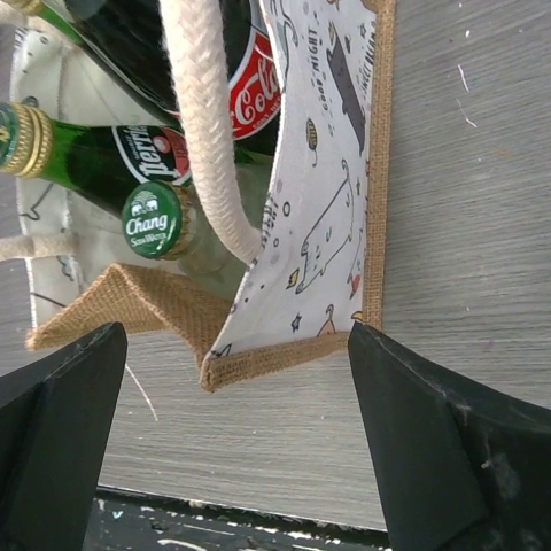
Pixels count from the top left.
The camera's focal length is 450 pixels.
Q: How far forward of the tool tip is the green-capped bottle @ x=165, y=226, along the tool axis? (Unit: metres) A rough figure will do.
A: That'd be 0.03 metres.
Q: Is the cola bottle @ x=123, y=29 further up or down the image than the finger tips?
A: The cola bottle @ x=123, y=29 is further up in the image.
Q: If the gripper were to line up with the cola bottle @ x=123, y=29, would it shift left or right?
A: Confirmed: left.
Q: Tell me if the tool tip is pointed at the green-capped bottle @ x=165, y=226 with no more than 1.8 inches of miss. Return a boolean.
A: true
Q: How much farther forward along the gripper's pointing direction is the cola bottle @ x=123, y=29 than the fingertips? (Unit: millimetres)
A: 73 millimetres forward.
